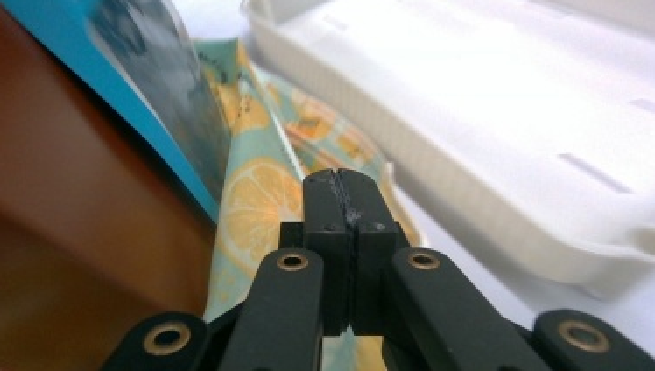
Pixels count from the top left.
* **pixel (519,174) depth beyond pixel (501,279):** 3.2 cm
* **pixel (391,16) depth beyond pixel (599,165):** 12.5 cm
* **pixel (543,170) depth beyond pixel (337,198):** 11.7 cm
